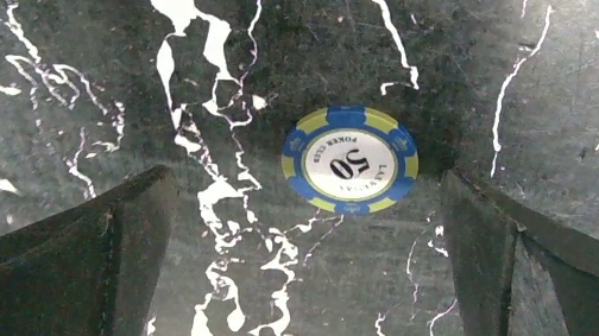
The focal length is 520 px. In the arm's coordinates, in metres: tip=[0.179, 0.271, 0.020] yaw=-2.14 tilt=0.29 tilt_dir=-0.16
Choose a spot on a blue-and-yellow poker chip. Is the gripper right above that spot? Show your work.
Blue-and-yellow poker chip: at (351, 157)
Going straight down, the gripper lands at: (307, 169)
Offset right in the image ≈ 0.013 m
Offset up in the image ≈ 0.006 m
Image right, in the arm's axes = (cos(yaw), sin(yaw)) = (cos(-2.14), sin(-2.14)) = (-0.539, -0.842)
Image up, in the arm's axes = (-sin(yaw), cos(yaw)) = (0.842, -0.539)
Move = offset right × image right + offset up × image up = 0.013 × (-0.539, -0.842) + 0.006 × (0.842, -0.539) = (-0.002, -0.014) m
Target = tip + move = (0.179, 0.271) + (-0.002, -0.014) = (0.177, 0.257) m
Length of the move = √((-0.002)² + (-0.014)²) = 0.014 m
Lined up (within 0.02 m)? 0.014 < 0.02, so yes
